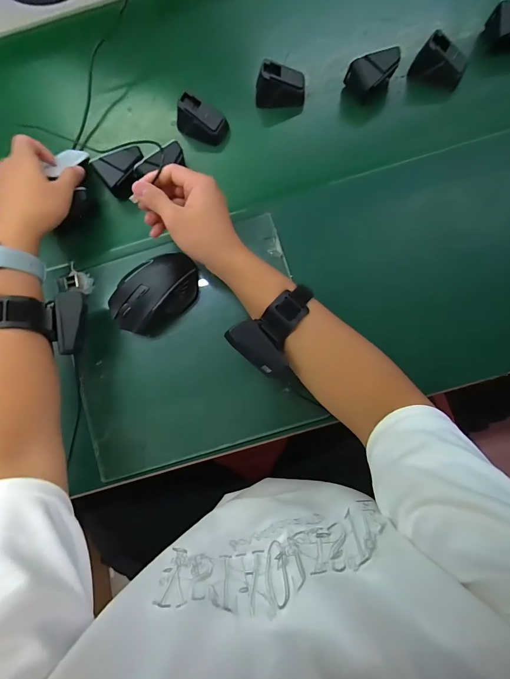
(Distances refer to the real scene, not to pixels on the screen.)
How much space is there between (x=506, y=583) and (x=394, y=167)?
2.084 feet

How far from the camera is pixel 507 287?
15.98 inches

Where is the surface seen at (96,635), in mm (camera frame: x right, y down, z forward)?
(-111, 208, 232)

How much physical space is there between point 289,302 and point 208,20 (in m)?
0.469

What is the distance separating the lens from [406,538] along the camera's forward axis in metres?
0.255

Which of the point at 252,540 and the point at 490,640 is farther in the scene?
the point at 252,540

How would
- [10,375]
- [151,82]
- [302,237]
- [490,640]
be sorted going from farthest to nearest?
1. [302,237]
2. [151,82]
3. [10,375]
4. [490,640]

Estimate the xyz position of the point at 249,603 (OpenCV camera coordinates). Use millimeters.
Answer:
(-5, 245, 308)

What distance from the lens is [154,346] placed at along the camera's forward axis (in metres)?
0.431

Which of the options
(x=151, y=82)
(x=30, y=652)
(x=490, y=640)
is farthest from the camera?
(x=151, y=82)

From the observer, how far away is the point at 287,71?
1.476 feet

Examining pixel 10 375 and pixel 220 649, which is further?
pixel 10 375

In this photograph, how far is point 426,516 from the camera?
0.245m

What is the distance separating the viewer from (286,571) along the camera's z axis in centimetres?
32.3

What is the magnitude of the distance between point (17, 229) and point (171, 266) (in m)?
0.163

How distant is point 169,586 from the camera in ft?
0.993

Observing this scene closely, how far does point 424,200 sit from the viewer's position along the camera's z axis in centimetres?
55.0

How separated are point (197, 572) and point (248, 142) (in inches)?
21.38

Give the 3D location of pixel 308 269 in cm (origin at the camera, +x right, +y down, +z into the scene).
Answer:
(13.0, -17.2, 81.2)

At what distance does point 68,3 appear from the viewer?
49.7 cm

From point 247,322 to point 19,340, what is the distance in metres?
0.232

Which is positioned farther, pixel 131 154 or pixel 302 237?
pixel 302 237

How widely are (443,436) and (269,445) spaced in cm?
30.9
